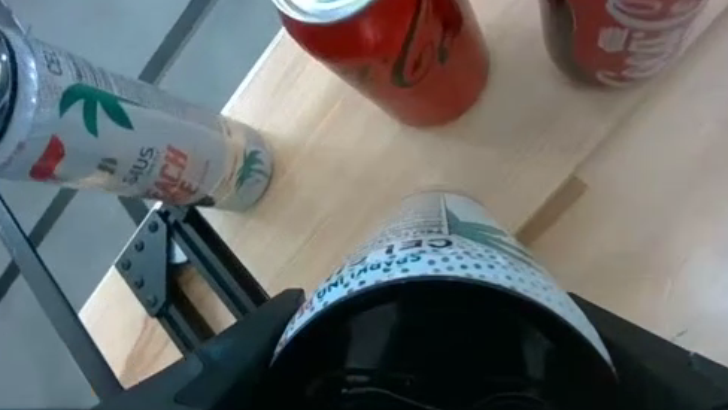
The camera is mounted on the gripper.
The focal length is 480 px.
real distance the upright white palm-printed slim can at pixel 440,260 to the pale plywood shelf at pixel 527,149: 0.194 m
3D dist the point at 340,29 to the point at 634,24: 0.100 m
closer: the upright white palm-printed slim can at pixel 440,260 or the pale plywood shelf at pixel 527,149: the upright white palm-printed slim can
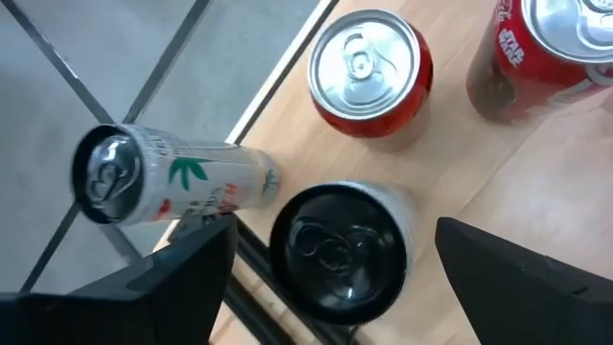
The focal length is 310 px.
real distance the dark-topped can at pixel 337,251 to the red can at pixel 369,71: 0.084 m
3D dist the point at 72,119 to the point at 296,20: 1.429 m
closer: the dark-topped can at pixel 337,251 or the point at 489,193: the dark-topped can at pixel 337,251
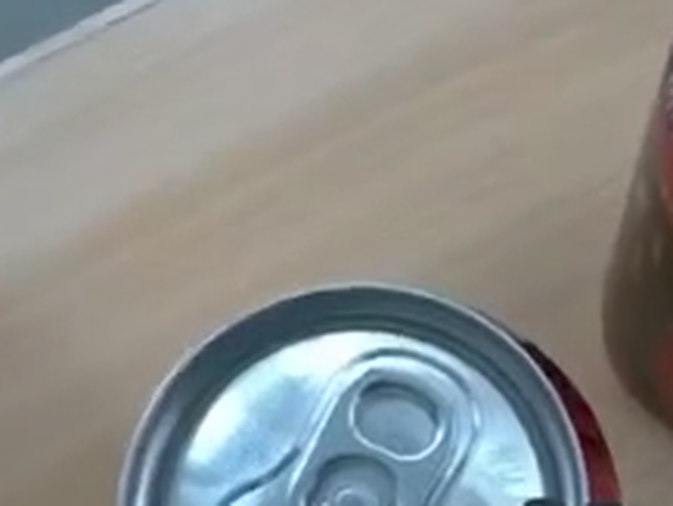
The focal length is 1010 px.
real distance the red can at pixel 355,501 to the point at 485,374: 0.021 m
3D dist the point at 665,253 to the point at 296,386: 0.073 m
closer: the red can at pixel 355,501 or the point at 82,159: the red can at pixel 355,501
